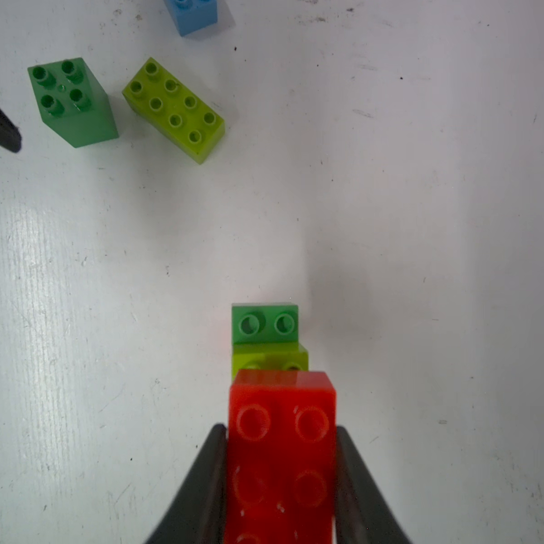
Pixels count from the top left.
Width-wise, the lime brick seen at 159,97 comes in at 3.4 centimeters.
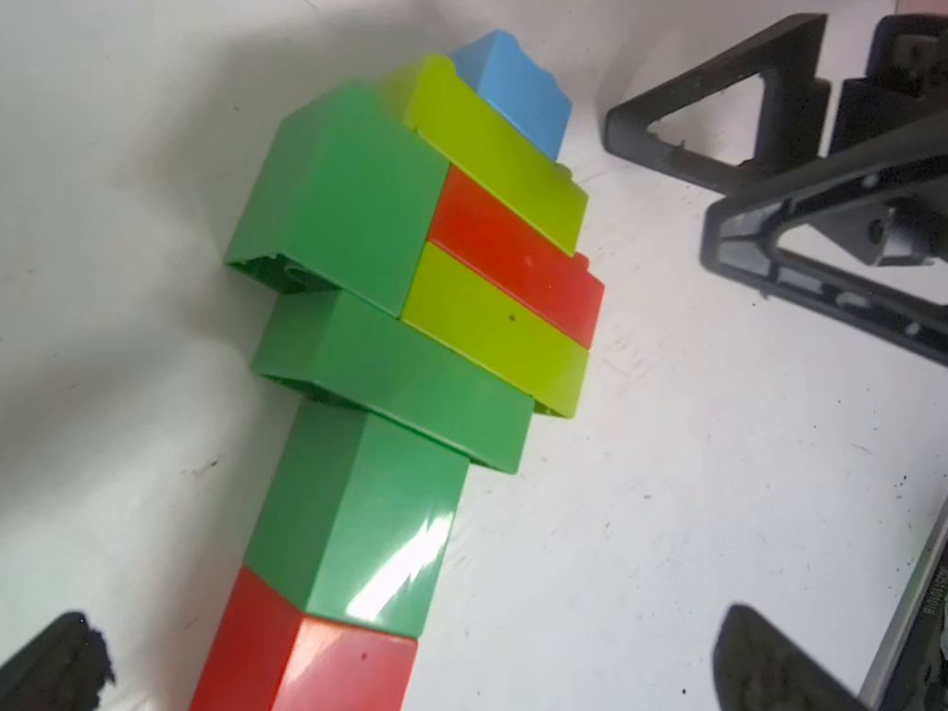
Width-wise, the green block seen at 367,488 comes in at 4.2 centimeters.
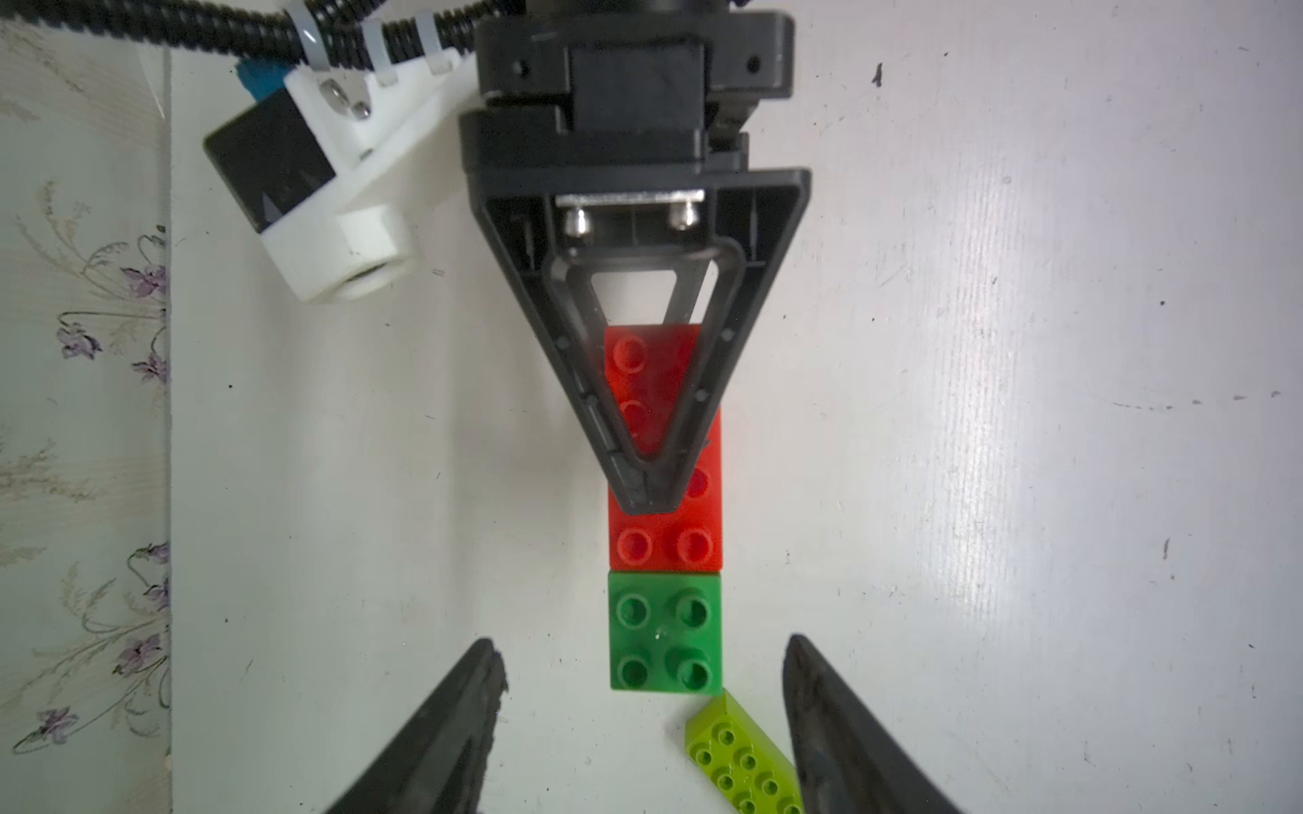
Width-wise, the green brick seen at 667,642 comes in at 3.0 centimeters.
